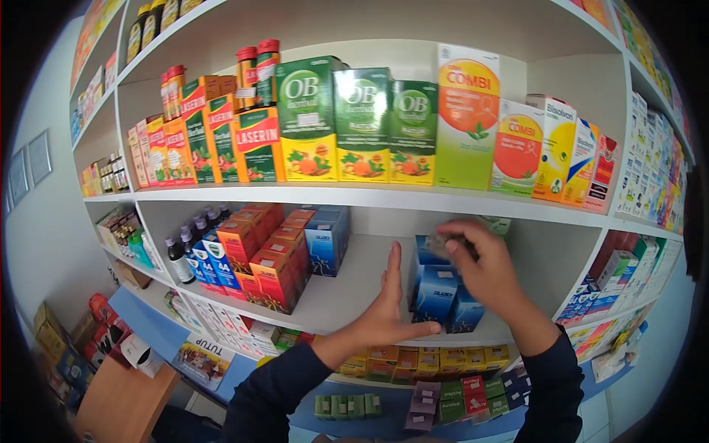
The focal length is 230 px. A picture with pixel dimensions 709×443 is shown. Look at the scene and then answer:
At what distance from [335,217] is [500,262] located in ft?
1.017

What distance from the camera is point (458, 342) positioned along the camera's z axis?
32.4cm

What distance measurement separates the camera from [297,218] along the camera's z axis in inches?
17.32

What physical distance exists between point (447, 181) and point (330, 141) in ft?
0.394

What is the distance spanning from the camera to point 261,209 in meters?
0.365

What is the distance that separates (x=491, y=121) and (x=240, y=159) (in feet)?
0.881

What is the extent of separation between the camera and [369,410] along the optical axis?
1.173ft

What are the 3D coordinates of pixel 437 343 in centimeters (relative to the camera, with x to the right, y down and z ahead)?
(13.9, 20.0, 32.9)

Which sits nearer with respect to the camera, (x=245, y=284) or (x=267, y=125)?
(x=267, y=125)

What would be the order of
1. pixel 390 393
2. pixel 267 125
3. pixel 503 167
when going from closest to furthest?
1. pixel 503 167
2. pixel 267 125
3. pixel 390 393

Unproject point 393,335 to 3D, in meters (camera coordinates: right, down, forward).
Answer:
(0.046, 0.135, 0.252)

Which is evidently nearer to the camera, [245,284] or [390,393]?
[245,284]

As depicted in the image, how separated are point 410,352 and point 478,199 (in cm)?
38.7

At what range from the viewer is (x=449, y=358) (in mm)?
398

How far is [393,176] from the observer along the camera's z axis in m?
0.216

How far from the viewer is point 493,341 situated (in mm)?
305

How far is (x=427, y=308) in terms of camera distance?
30.7 centimetres

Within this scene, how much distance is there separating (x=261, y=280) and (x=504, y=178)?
0.365 metres

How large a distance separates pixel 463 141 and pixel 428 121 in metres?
0.039

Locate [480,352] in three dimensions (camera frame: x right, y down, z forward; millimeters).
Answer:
(283, 289, 398)

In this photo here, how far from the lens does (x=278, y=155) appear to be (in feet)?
0.727

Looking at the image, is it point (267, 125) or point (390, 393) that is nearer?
point (267, 125)

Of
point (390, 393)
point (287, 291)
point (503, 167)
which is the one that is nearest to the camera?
point (503, 167)
